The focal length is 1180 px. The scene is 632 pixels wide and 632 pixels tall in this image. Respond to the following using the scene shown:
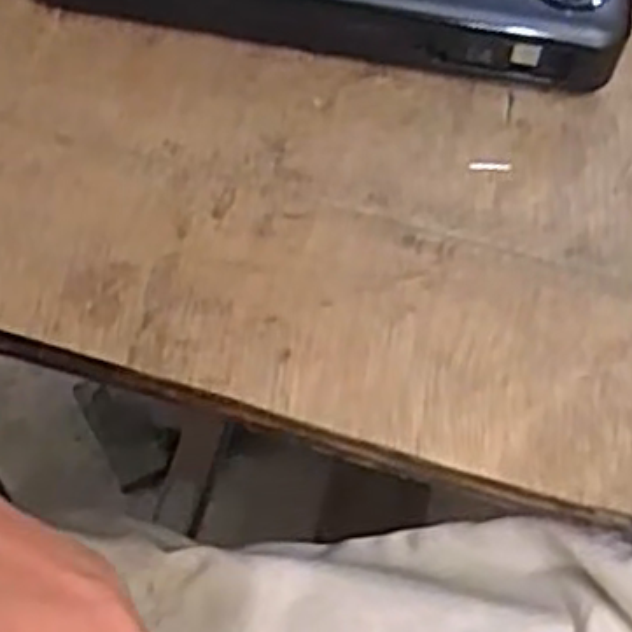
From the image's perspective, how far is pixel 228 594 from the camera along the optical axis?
0.910 feet

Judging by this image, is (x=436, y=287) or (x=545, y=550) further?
(x=545, y=550)

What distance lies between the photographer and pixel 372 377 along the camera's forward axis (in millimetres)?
266

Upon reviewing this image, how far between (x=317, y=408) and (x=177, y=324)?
3.7cm

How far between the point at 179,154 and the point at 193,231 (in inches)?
0.84

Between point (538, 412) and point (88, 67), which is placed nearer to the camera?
point (538, 412)

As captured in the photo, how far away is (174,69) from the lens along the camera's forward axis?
29.7 centimetres

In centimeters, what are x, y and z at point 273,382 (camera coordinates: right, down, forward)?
(-0.9, 1.4, 26.5)

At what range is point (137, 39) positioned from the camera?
0.301 metres

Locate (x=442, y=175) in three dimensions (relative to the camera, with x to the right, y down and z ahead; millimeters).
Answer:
(31, -35, 287)

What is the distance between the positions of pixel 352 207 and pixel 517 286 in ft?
0.141

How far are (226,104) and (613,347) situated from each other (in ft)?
0.363

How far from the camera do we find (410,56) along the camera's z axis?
11.55 inches

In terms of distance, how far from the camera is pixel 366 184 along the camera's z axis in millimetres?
285

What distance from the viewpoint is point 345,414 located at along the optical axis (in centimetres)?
26.2

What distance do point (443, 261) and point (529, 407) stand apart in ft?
0.128

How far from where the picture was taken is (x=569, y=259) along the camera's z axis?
27.9 cm

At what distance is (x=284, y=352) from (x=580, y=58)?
4.09 inches

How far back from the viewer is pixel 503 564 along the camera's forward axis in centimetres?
30.6

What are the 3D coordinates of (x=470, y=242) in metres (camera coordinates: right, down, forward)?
(0.037, -0.018, 0.280)
